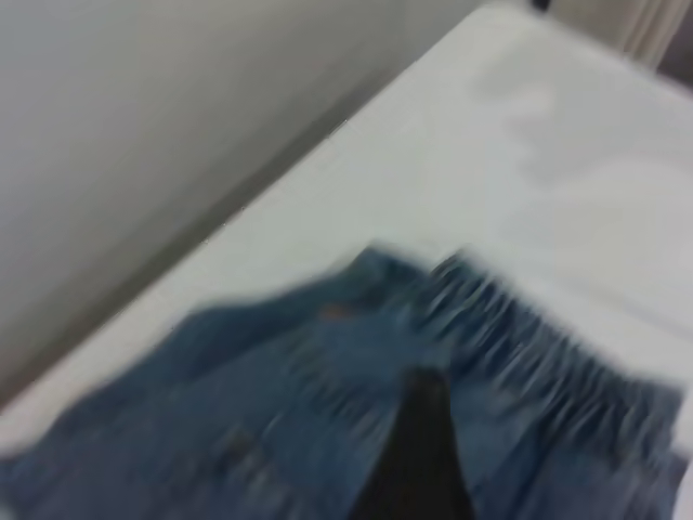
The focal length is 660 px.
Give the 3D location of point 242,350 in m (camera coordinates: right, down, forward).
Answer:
(-0.060, 0.044, 0.355)

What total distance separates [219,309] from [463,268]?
0.473 feet

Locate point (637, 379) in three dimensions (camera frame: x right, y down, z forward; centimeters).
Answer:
(15.6, 6.2, 36.9)

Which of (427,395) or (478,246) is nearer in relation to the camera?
(427,395)

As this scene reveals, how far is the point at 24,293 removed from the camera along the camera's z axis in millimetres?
410

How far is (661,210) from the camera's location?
0.432 metres

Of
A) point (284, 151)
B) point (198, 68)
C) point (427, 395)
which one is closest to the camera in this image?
point (427, 395)

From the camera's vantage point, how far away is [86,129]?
0.394 m

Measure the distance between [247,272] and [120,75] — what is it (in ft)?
0.464

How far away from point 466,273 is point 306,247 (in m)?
0.095

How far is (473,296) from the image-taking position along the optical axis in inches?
15.13

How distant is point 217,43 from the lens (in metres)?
0.448

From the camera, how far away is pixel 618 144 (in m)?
0.458

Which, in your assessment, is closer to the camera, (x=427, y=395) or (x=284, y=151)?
(x=427, y=395)

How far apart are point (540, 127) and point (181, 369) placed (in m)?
0.289

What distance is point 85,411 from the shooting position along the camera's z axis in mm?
330

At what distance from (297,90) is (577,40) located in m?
0.221

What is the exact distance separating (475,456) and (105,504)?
0.178m

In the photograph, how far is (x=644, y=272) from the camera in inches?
15.98

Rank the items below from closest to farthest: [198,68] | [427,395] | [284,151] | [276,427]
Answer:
[427,395] → [276,427] → [198,68] → [284,151]

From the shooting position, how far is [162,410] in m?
0.333

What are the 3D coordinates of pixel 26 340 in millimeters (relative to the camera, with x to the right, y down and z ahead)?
(-208, 46, 425)

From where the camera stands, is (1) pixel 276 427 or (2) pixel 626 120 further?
(2) pixel 626 120
